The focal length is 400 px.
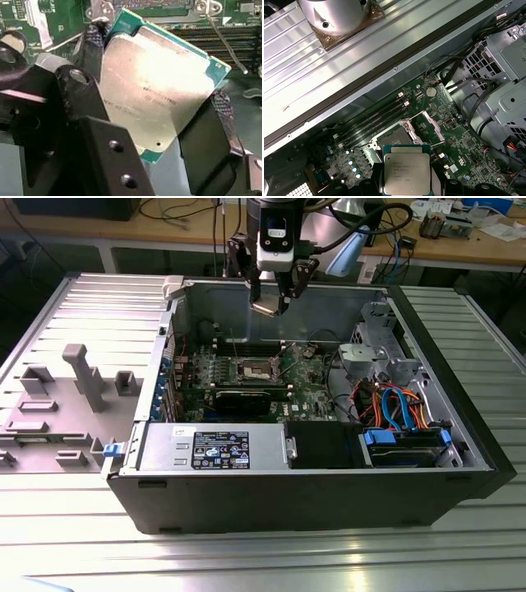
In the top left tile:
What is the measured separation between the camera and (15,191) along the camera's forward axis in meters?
0.240

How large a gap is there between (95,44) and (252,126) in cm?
19.3

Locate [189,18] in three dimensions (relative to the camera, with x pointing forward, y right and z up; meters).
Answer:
(0.310, 0.045, 0.061)

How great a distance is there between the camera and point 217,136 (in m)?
0.134

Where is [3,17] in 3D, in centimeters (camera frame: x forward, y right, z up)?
(31.2, -10.0, 6.3)

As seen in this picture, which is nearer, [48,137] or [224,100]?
[48,137]

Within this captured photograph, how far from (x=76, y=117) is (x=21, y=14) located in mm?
236

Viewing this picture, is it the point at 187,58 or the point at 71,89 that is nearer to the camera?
the point at 71,89

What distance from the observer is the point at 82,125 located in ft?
0.296

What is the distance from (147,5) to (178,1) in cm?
2.3

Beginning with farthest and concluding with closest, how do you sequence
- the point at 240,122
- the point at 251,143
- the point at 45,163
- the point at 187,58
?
the point at 240,122 → the point at 251,143 → the point at 187,58 → the point at 45,163

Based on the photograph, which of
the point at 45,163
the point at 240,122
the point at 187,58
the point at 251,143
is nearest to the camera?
the point at 45,163

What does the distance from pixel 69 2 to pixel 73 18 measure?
13 mm

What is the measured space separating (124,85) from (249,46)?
7.97 inches

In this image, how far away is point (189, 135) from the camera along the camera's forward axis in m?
0.151

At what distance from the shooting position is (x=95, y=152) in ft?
0.270

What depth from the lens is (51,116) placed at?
0.110 m

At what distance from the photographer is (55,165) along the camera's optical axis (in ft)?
0.322

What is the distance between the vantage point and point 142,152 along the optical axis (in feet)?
0.528

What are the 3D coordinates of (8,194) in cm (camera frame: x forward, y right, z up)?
(23.7, -7.3, -5.8)

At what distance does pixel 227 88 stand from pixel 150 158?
0.193 m

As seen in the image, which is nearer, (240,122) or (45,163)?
(45,163)

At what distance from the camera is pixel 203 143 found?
14.0 cm
